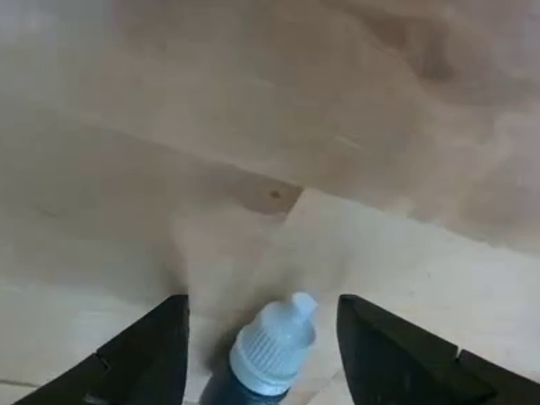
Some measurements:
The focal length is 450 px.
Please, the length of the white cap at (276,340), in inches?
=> I make the white cap at (276,340) about 1.1 inches.
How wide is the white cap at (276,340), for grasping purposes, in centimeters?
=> 1.6 centimeters, roughly.
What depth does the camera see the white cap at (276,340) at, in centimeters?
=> Around 10.6 centimeters.
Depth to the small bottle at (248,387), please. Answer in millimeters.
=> Somewhere near 112 millimeters.
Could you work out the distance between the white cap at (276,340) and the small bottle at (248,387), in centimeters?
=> They're about 1.6 centimeters apart.
